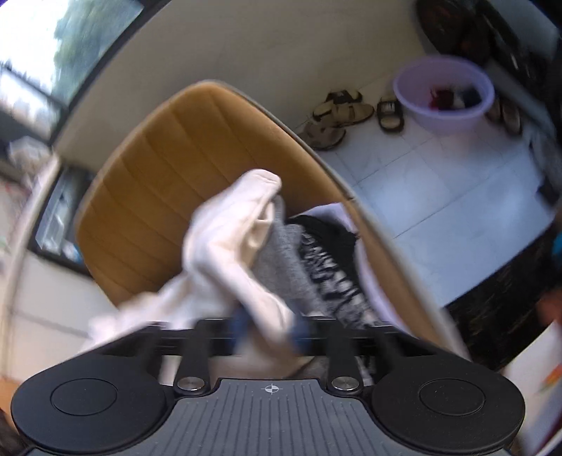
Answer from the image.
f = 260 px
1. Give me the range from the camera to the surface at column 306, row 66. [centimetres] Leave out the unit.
110.1
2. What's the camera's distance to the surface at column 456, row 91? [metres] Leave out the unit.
0.828
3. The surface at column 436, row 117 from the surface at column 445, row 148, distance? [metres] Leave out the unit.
0.144
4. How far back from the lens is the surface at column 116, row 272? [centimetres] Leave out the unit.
41.9
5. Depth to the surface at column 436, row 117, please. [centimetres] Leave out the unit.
76.5
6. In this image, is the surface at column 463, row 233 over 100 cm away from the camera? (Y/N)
N
